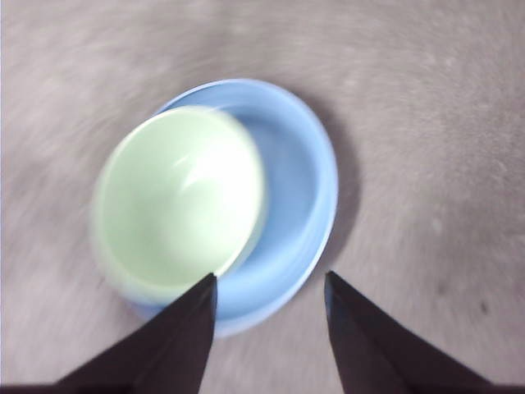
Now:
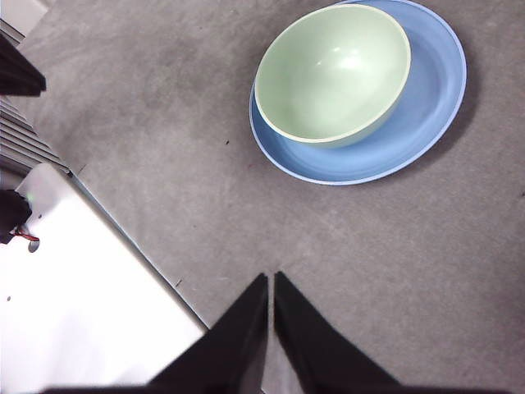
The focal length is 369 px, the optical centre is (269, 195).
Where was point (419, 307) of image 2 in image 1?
out of view
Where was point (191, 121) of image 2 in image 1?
[57, 263]
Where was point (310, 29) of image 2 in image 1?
[151, 138]
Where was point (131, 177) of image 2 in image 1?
[4, 349]
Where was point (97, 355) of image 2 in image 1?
out of view
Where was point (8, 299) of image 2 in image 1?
out of view
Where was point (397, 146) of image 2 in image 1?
[286, 255]
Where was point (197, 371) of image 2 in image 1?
on the gripper
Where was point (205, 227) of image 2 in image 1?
out of view
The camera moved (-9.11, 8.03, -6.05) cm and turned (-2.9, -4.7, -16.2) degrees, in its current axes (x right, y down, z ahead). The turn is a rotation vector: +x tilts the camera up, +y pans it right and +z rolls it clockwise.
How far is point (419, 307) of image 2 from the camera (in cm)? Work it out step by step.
Match in image 1: out of view, so can't triangulate
Depth by eye ~ 28.8 cm
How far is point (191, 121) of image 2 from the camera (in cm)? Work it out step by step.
Match in image 1: (57, 263)
Lens distortion: small
With the camera's turn undone = (57, 263) rotated by (2.9, 4.7, 16.2) degrees = (89, 187)
Parallax in x = 89 - 191 = -102 px
Pixels from centre = 89 - 269 = -180 px
Depth = (focal length * move right - pixels from centre * move ahead) / parallax = (369 * (-9.11) - (-180) * (-6.05)) / (-102) = (-3361.59 - 1089) / (-102) = -4450.59 / (-102) = 43.6 cm
